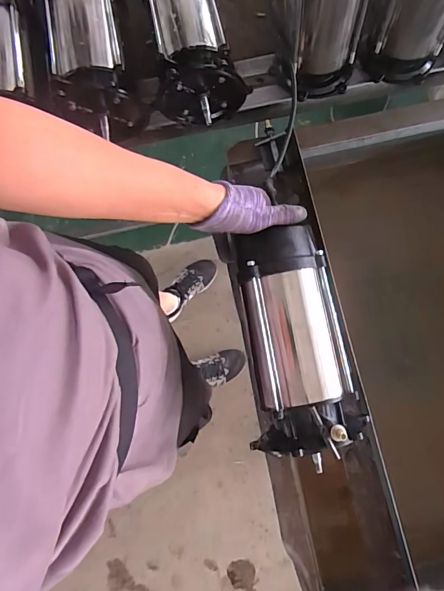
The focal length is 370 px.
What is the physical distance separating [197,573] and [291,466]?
1.05 metres

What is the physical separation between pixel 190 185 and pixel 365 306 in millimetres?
535

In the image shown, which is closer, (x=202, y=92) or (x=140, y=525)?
(x=202, y=92)

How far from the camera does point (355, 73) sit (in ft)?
1.96

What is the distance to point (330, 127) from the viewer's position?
602mm

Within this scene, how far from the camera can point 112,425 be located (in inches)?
14.61

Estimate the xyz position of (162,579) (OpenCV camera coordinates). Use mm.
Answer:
(-168, 904, 1399)

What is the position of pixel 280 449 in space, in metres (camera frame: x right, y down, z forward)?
(0.076, 0.175, 0.465)

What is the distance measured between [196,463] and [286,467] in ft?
2.87

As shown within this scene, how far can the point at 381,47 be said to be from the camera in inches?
21.18

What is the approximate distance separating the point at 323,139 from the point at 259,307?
0.33m

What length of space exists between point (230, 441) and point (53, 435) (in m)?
1.16

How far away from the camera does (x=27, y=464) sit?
25.2 cm

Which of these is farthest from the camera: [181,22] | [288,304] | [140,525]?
[140,525]

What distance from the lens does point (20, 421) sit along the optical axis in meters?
0.26

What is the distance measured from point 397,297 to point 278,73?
516 mm

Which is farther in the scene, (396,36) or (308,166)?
(308,166)

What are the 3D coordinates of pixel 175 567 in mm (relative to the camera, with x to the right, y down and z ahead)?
(-128, 875, 1402)

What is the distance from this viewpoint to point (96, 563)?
4.681 ft

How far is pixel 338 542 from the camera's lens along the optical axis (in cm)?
83.0

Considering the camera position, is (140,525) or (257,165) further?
(140,525)

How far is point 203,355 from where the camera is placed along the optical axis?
4.670ft

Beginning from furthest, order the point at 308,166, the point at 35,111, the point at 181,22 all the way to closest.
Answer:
the point at 308,166, the point at 181,22, the point at 35,111
